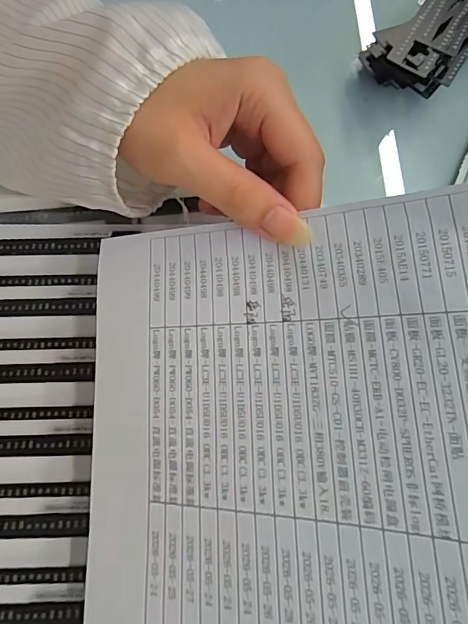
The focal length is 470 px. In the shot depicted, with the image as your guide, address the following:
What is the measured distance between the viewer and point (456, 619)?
169 millimetres

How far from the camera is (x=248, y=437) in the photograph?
201 millimetres

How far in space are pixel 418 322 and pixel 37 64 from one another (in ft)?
0.643

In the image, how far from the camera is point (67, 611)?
241 mm

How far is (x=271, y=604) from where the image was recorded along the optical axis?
19.6 centimetres

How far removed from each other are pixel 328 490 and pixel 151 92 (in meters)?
0.164

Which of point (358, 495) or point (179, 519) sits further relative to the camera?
point (179, 519)

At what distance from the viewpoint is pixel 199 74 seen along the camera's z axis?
179mm

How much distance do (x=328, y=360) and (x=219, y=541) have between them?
79 millimetres

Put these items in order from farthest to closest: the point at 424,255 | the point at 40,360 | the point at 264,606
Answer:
the point at 40,360 → the point at 264,606 → the point at 424,255

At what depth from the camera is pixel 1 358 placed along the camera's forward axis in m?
0.251

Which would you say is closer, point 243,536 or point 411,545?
point 411,545

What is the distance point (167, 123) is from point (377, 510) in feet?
0.514

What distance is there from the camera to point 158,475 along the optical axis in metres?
0.215

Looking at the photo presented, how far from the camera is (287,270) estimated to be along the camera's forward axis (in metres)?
0.196

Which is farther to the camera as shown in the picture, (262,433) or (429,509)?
(262,433)

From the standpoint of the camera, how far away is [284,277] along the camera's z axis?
0.646ft

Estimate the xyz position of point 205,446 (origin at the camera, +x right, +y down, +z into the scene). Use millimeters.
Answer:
(-12, 49, 208)

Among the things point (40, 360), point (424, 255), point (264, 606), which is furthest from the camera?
point (40, 360)

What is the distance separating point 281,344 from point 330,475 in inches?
1.85

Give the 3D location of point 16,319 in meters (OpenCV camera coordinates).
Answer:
(-0.114, 0.001, 0.254)

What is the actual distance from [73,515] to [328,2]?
0.504 meters

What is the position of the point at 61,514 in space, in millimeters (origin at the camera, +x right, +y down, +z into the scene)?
(-79, 87, 245)
